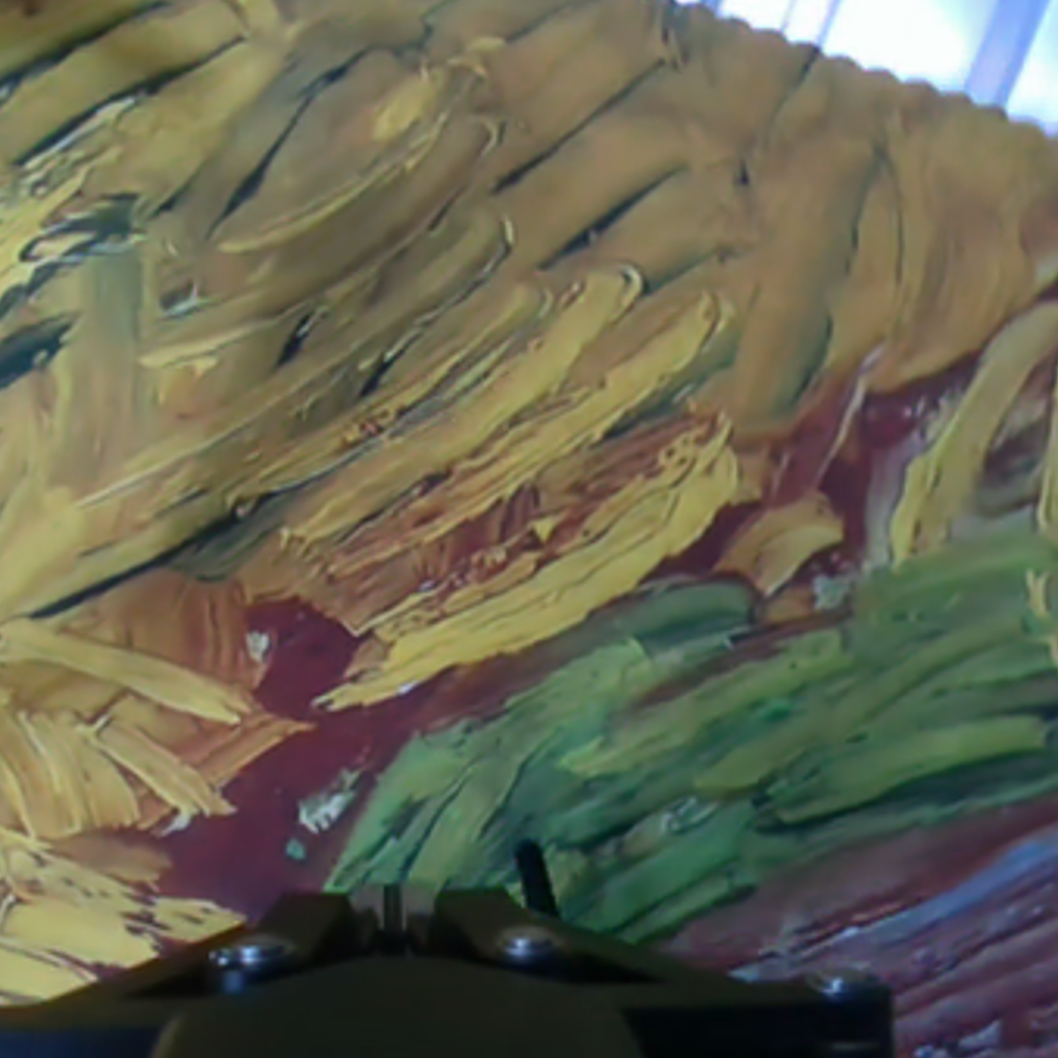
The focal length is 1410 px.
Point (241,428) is 0.00 m above the work surface.
